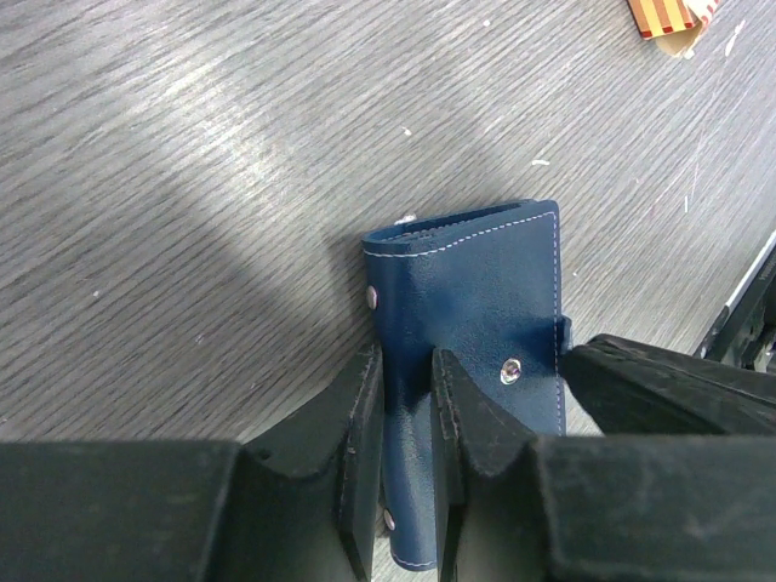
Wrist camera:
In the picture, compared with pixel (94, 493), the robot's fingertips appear higher.
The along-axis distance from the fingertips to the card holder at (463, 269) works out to 1.6 cm.
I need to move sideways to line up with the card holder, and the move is 1.7 cm to the right.
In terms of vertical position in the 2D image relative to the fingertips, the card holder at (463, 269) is further up.
